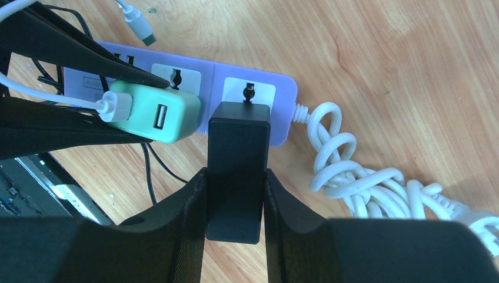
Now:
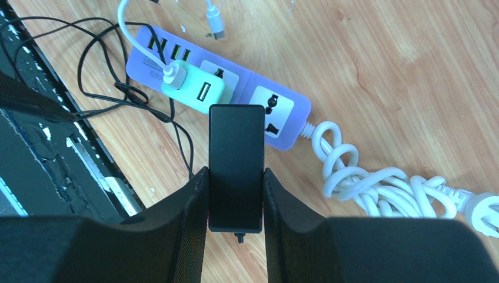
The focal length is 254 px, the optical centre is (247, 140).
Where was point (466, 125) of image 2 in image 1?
[464, 108]
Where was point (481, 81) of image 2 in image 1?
[484, 55]
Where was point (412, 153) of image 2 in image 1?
[401, 143]
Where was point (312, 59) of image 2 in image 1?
[283, 37]
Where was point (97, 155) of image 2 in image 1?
[42, 162]
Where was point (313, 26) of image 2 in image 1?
out of view
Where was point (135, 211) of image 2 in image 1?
[96, 219]
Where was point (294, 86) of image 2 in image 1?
[262, 71]
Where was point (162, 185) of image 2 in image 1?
[122, 191]
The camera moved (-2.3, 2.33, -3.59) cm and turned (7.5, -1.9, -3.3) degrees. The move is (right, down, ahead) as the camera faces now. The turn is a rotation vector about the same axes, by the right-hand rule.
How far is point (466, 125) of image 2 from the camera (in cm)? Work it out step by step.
Same point in image 1: (464, 108)
Lens distortion: small
Without the rotation = (464, 108) rotated by (-7.5, 1.9, 3.3) degrees = (478, 154)
Disparity in y = 154 - 125 = 29 px
Pixels from centre = 154 - 140 = 14 px
Depth = (focal length * move down - pixels from centre * move ahead) / disparity = (254 * 2.33 - 14 * (-3.59)) / 29 = (591.82 - (-50.26)) / 29 = 642.08 / 29 = 22.1 cm
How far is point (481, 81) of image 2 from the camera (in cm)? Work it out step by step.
Same point in image 1: (484, 55)
Lens distortion: small
Without the rotation = (484, 55) rotated by (-7.5, 1.9, 3.3) degrees = (496, 102)
Disparity in y = 102 - 81 = 21 px
Pixels from centre = 102 - 140 = -38 px
Depth = (focal length * move down - pixels from centre * move ahead) / disparity = (254 * 2.33 - (-38) * (-3.59)) / 21 = (591.82 - 136.42) / 21 = 455.4 / 21 = 21.7 cm
